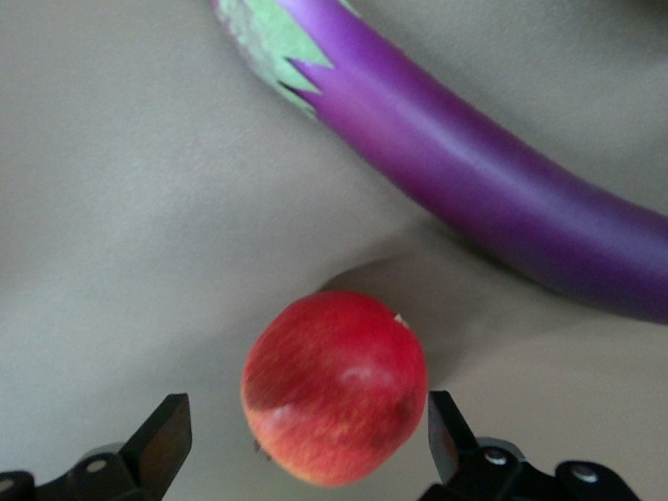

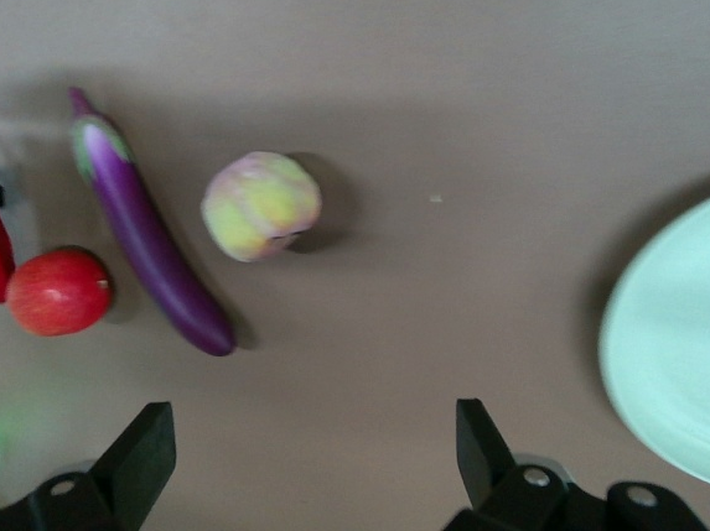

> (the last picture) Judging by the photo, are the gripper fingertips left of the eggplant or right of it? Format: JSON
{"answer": "right"}
